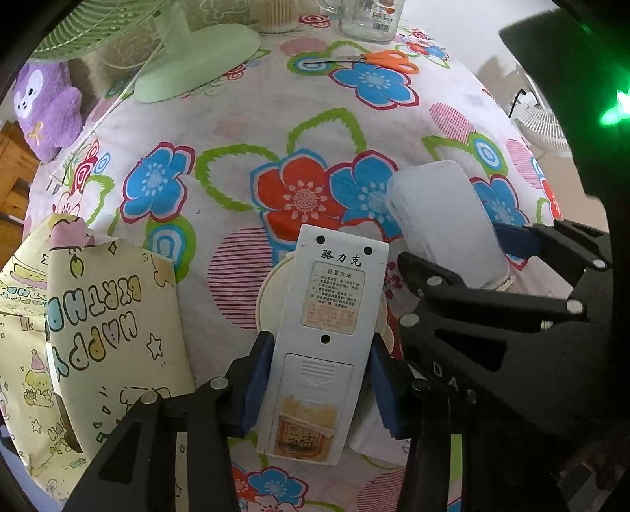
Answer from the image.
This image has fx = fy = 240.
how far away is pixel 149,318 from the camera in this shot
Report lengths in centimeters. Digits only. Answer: 10.0
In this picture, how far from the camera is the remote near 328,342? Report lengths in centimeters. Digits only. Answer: 10.5
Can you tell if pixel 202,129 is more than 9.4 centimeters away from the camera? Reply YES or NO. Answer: YES
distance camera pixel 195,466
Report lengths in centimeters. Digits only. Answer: 4.0
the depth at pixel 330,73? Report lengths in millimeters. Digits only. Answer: 176
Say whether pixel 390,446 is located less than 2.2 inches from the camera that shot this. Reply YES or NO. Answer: NO
